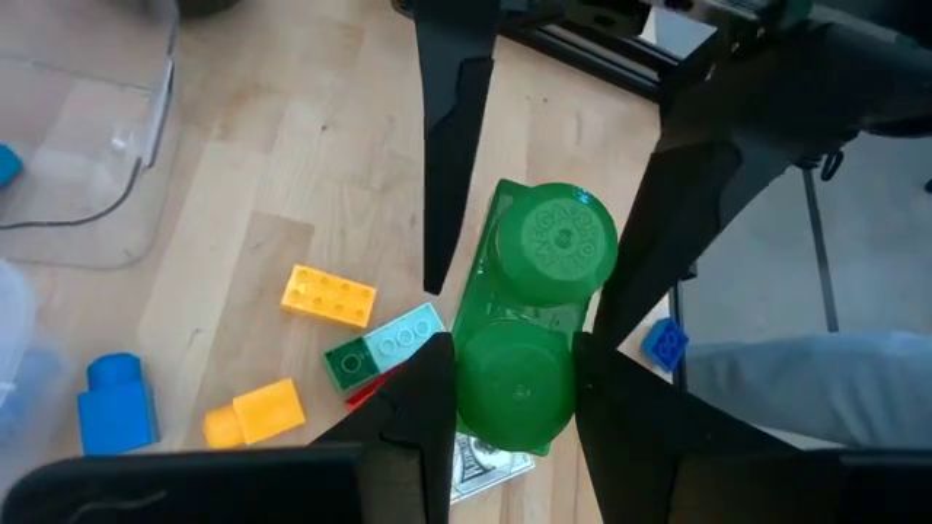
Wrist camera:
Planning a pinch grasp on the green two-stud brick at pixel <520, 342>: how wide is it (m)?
0.028 m
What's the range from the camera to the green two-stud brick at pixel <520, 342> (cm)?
9.7 cm
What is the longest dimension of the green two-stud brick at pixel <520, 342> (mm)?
57 mm
